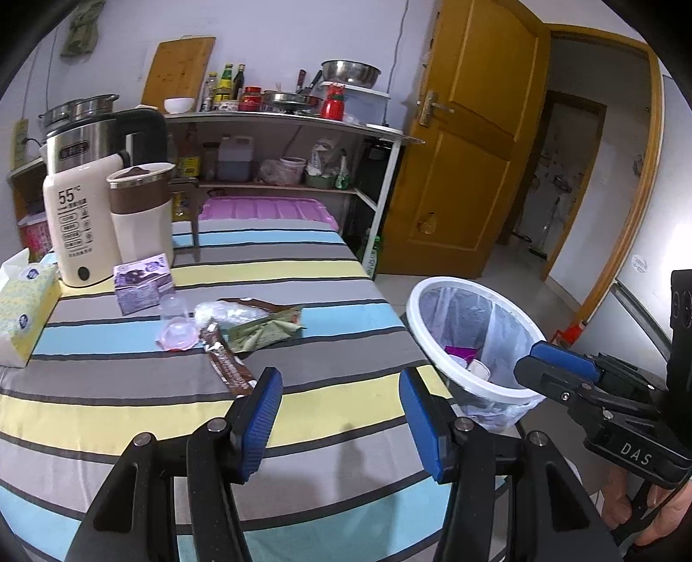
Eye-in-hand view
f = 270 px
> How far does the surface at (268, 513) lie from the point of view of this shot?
11.5 centimeters
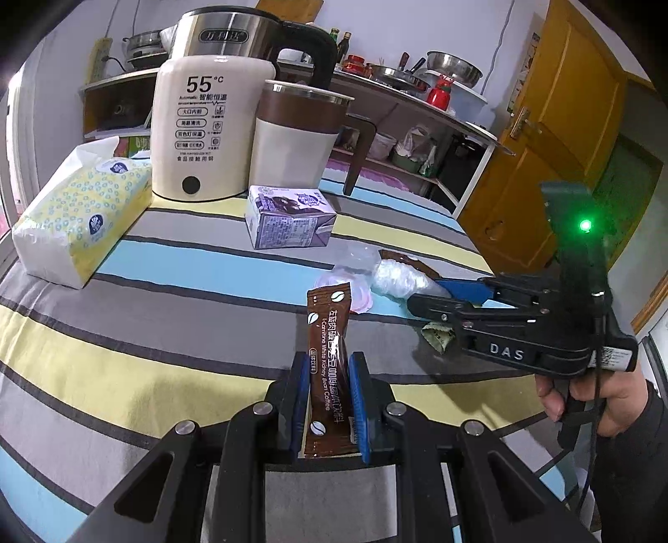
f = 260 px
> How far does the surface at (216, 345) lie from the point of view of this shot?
14.1 centimeters
